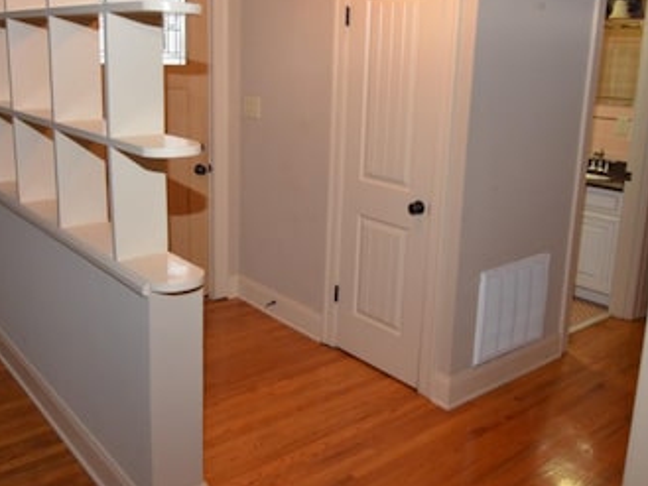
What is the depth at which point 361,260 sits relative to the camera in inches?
134

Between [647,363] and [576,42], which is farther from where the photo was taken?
[576,42]

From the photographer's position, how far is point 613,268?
4.25 m

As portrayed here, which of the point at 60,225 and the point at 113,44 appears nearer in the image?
the point at 113,44

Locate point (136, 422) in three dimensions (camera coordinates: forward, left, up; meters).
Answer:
(2.20, 0.62, -0.59)

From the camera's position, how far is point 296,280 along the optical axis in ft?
12.6

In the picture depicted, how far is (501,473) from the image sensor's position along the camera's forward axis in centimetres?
269

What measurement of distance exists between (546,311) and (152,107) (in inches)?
94.7

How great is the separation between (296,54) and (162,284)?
2003 mm

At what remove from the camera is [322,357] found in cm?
356

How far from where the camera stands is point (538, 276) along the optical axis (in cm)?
334

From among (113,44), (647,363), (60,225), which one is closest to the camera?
(647,363)

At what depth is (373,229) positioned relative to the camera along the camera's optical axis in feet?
10.8

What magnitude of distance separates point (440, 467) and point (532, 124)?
5.17 ft

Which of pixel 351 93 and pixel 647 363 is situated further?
pixel 351 93

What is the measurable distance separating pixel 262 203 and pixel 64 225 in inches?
66.5

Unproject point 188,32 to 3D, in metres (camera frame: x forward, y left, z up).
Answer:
(3.75, 0.81, 1.26)

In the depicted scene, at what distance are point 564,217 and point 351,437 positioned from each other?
1.57m

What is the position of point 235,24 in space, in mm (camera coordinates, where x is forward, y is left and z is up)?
(3858, 547, 1349)

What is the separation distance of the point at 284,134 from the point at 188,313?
1.87 metres

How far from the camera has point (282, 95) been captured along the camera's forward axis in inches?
145

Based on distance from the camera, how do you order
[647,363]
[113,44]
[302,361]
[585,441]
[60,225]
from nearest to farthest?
[647,363] < [113,44] < [60,225] < [585,441] < [302,361]

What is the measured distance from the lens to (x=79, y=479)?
253cm
